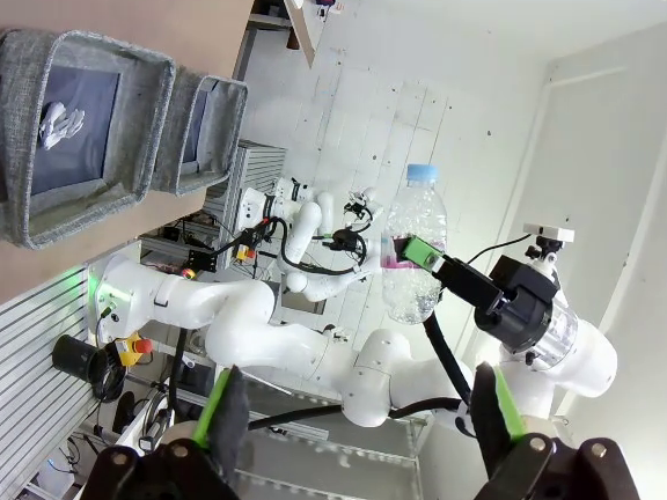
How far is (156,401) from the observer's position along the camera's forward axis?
112.6 cm

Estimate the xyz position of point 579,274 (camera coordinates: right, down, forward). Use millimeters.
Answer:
(1494, 139, 2245)

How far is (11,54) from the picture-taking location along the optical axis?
27.3 centimetres

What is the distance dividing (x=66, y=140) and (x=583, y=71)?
3.459 metres

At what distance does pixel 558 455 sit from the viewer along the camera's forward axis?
0.089 m

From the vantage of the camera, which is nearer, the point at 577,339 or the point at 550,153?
the point at 577,339

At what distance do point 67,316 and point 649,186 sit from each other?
2.427 meters

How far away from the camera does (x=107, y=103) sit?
1.673 ft

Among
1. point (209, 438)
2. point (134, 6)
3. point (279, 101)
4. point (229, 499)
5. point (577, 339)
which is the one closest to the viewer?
point (229, 499)

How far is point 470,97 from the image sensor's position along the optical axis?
343.0cm

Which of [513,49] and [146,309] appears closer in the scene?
[146,309]

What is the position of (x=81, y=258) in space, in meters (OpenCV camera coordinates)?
(-0.385, 0.010, 0.563)

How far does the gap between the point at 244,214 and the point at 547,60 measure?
3122mm

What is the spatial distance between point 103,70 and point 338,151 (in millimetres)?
3208

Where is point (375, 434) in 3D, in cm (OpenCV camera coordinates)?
(44.4, 193.2, 409.2)

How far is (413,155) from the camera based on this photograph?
359.1 centimetres

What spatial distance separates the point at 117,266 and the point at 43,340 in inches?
10.21

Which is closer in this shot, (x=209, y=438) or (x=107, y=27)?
(x=209, y=438)

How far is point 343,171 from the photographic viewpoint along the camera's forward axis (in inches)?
142.96

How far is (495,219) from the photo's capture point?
143.38 inches

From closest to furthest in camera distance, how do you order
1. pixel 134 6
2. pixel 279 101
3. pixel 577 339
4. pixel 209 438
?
pixel 209 438, pixel 577 339, pixel 134 6, pixel 279 101

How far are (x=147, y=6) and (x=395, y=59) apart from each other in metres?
3.238

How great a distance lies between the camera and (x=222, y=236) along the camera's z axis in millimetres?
2015
